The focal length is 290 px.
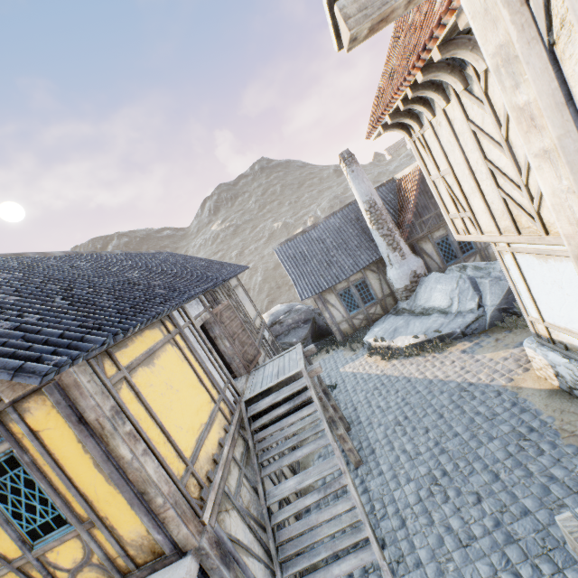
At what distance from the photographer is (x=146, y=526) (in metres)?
3.71

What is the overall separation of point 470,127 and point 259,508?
7.43m

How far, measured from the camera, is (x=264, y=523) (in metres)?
5.43

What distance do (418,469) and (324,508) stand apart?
8.75 feet

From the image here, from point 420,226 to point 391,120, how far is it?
9096mm

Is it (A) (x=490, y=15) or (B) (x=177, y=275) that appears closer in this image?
(A) (x=490, y=15)

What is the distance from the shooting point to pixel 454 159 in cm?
502

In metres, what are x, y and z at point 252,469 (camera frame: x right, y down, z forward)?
(-0.77, 3.79, 6.07)

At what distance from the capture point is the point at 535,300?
6016 mm

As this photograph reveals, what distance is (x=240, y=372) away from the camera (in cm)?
873

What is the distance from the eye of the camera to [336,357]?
13977 millimetres

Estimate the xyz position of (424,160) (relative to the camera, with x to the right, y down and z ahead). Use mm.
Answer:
(2820, -2670, 5996)

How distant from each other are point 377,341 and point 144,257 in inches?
398

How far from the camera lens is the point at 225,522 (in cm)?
448

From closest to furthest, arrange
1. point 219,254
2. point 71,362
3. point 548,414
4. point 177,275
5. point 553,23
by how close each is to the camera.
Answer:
1. point 553,23
2. point 71,362
3. point 548,414
4. point 177,275
5. point 219,254

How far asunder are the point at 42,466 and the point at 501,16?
20.1 feet

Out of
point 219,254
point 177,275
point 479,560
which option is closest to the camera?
point 479,560

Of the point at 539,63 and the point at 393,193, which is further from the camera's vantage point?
the point at 393,193

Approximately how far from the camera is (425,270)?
13383mm

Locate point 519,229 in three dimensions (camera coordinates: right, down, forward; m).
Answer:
(3.52, -0.90, 4.41)

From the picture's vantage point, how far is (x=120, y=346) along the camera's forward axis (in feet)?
14.6

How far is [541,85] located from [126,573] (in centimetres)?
655

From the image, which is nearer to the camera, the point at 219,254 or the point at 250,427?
the point at 250,427
